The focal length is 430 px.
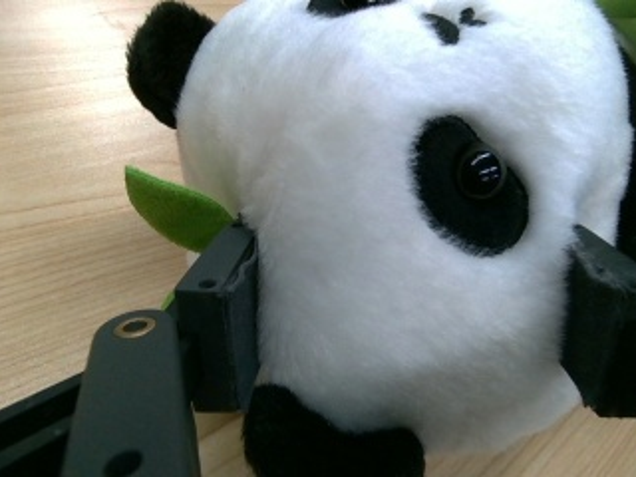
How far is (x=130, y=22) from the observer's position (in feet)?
0.76

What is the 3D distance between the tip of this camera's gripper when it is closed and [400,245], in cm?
2.7

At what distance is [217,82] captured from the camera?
0.11 meters

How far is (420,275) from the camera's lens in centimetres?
8.4

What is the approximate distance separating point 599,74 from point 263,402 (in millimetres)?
93

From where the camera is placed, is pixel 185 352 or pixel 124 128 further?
pixel 124 128

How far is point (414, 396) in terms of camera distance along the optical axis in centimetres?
7.6

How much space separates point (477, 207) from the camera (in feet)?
0.28

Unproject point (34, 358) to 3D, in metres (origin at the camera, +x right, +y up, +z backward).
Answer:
(-0.078, -0.033, -0.126)

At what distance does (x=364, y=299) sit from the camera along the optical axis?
0.09 meters

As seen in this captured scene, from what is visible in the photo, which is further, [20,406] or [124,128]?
[124,128]

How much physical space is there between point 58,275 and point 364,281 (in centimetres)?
10.7

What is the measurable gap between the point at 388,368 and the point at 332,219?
0.03 m

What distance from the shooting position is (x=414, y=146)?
0.08m

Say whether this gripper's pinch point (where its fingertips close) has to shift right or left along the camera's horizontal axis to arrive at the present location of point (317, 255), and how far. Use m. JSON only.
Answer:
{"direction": "left", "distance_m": 0.020}

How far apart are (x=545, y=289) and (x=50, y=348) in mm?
130

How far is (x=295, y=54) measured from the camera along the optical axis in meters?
0.09

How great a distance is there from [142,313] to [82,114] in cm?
14.5

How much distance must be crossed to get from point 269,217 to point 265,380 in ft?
0.10

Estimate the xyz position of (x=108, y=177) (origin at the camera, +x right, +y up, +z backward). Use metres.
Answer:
(-0.078, 0.023, -0.169)

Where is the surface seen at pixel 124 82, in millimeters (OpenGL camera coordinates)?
(-87, 71, -204)

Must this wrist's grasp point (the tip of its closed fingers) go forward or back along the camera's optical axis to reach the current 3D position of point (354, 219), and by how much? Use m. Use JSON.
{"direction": "back", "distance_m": 0.025}

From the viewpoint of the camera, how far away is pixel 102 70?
8.07 inches

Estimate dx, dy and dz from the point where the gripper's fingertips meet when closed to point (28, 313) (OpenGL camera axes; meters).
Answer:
(-0.104, -0.020, -0.023)
